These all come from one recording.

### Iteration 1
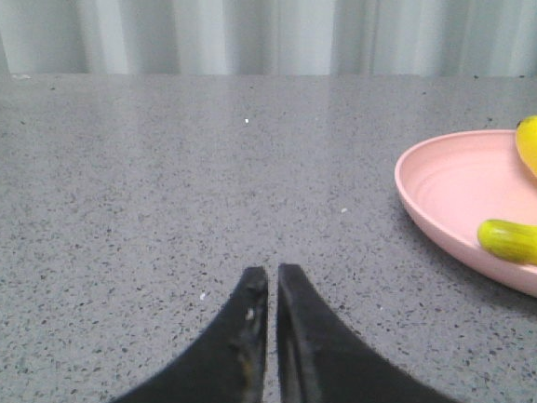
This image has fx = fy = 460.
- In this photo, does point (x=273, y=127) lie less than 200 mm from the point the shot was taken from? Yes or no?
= No.
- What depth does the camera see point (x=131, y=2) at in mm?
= 626

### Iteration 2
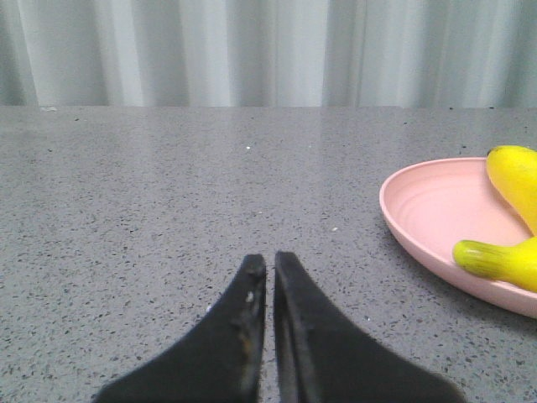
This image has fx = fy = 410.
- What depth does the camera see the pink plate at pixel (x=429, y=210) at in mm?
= 329
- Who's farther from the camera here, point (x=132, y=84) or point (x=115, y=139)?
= point (x=132, y=84)
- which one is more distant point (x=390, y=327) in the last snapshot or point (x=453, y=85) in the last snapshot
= point (x=453, y=85) in the last snapshot
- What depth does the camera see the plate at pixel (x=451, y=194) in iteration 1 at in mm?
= 318
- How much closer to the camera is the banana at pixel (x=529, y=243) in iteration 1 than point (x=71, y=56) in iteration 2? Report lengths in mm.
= 458
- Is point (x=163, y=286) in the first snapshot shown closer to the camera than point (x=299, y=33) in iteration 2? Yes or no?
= Yes.
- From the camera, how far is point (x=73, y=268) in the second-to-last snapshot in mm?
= 250
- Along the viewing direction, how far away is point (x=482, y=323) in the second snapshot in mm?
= 223
